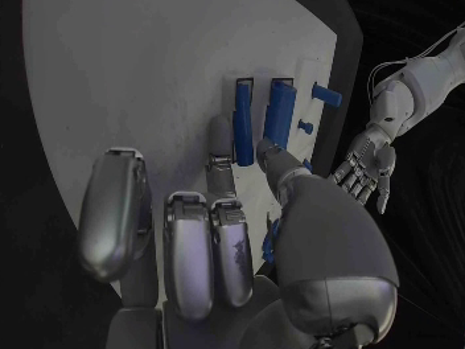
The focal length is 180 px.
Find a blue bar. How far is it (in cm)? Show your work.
Location: (278, 122)
Endpoints: (267, 111), (292, 116)
Apparent size = √((292 − 267)² + (116 − 111)²) = 25 px
Real size ≈ 2.3 cm
Distance from the camera = focal length × real size ÷ apparent size = 180 × 2.3 ÷ 25 = 16.6 cm
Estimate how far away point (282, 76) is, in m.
0.18
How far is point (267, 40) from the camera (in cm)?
14.0
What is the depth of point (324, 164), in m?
0.57
